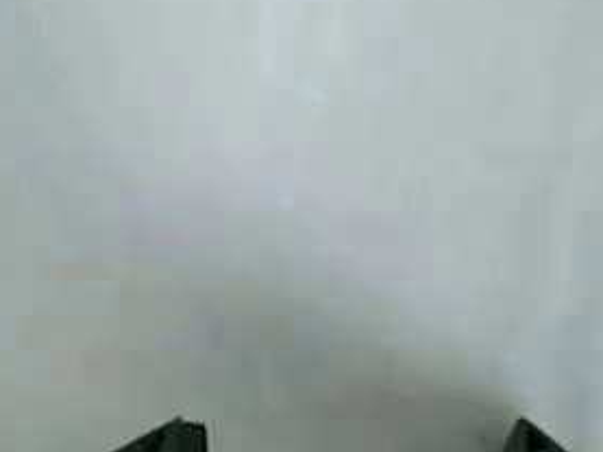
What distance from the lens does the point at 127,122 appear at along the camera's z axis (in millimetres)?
148

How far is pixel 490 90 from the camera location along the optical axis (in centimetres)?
13.6

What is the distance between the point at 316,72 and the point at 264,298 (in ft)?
0.109

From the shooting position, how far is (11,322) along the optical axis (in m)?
0.154

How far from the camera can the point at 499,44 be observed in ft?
0.443

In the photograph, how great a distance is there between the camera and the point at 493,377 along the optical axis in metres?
0.137

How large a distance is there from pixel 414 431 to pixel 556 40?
5.6cm

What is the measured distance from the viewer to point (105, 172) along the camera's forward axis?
14.9 centimetres

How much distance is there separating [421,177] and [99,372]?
5.8 centimetres

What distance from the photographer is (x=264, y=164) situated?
0.471 feet

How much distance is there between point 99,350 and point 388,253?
0.156 ft

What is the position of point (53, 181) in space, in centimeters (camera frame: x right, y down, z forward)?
(-3.8, -0.7, 15.1)

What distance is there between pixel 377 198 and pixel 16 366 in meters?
0.063

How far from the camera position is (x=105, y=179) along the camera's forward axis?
14.9 cm

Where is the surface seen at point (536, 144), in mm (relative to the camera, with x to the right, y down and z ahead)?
(31, -11, 134)

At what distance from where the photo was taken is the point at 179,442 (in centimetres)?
12.6

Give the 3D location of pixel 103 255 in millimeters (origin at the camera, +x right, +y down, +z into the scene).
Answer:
(-30, 4, 150)
